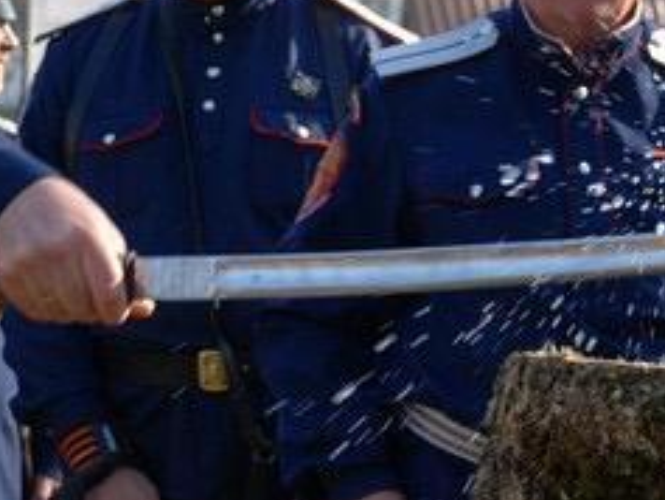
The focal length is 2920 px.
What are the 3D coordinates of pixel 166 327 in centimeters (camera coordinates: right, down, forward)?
(-33, 16, 590)

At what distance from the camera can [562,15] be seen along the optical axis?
5.04 m

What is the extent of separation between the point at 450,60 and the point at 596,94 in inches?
10.5

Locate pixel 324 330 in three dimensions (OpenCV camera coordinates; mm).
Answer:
(-15, 139, 5071)

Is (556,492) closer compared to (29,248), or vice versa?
(29,248)

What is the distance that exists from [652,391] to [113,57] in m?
2.66

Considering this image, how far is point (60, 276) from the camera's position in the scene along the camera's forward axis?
9.93 feet

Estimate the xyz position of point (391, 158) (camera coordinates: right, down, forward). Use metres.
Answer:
(0.10, -0.16, 5.04)

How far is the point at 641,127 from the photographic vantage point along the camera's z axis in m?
4.98

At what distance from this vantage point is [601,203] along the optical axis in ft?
16.1

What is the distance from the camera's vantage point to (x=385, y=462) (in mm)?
4993

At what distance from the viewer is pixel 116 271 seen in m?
3.04

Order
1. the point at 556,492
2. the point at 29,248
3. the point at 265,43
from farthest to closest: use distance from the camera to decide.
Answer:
the point at 265,43, the point at 556,492, the point at 29,248

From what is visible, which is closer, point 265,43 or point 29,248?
point 29,248

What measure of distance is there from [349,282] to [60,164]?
2.58 m

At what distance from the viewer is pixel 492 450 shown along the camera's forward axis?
13.2 feet

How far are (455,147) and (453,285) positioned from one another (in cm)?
125

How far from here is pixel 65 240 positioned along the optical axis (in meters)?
3.01

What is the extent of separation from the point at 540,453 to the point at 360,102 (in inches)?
53.1

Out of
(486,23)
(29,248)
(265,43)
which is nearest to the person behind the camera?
(29,248)

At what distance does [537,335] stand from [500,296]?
0.10m

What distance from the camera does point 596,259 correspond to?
12.5ft
